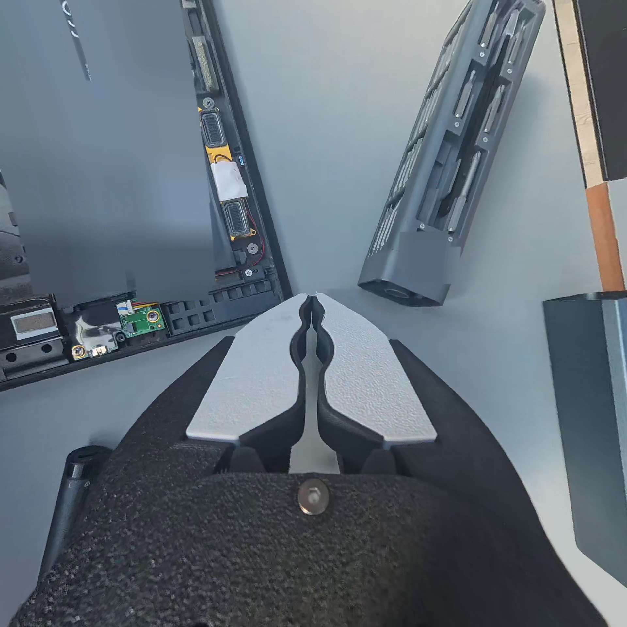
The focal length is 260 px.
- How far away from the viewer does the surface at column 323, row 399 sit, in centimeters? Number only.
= 7.3
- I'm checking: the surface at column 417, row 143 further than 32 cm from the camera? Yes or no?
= no
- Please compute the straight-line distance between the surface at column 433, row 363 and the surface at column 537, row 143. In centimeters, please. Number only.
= 16.9
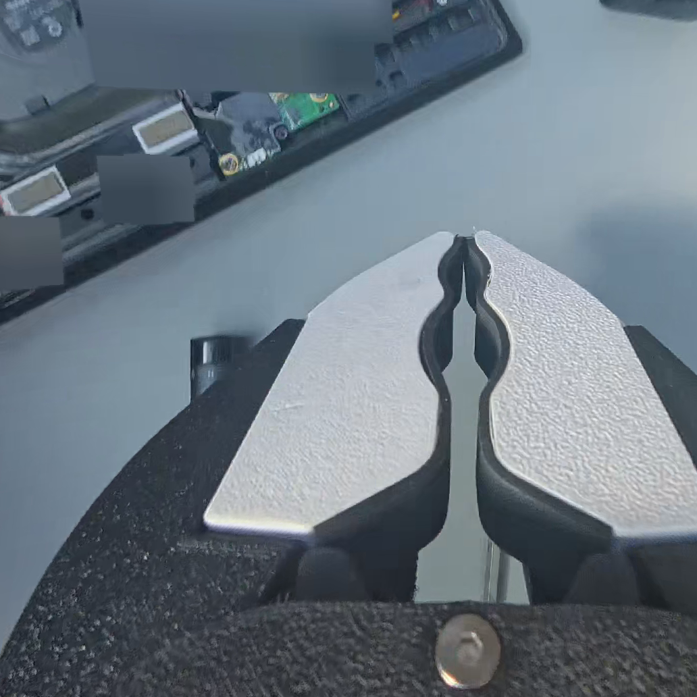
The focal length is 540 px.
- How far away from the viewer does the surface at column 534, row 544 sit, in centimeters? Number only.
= 7.2
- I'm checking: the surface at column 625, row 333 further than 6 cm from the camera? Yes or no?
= yes
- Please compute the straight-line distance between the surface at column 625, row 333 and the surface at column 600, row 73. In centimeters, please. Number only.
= 13.8
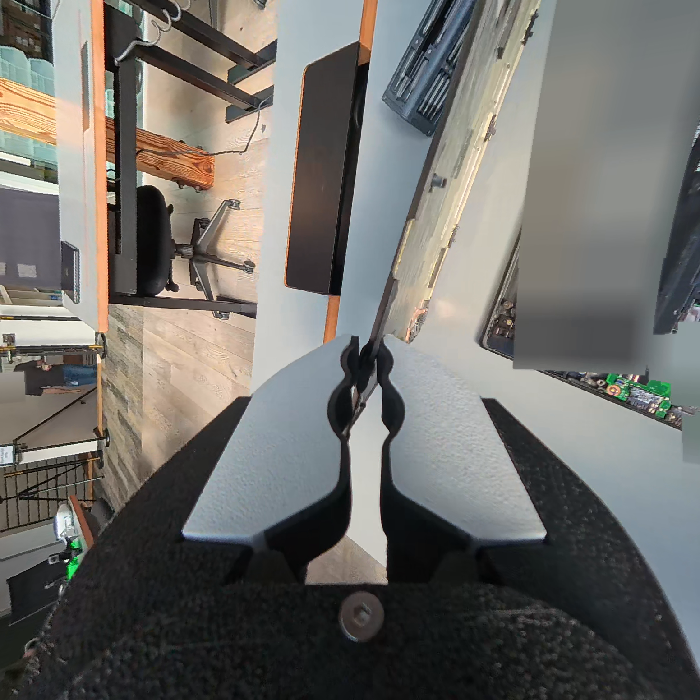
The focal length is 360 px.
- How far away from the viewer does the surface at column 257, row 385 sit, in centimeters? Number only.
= 55.3
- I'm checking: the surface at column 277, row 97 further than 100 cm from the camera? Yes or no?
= no
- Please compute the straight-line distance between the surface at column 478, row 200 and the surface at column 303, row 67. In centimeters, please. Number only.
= 30.8
